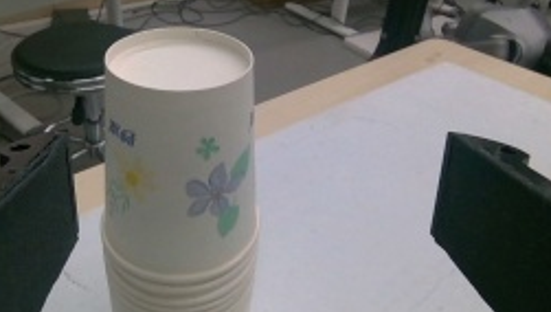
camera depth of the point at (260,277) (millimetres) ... 328
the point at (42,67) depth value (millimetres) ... 982
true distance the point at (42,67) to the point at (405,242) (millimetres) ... 897
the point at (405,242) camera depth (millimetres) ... 371
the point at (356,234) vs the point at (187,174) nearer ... point at (187,174)
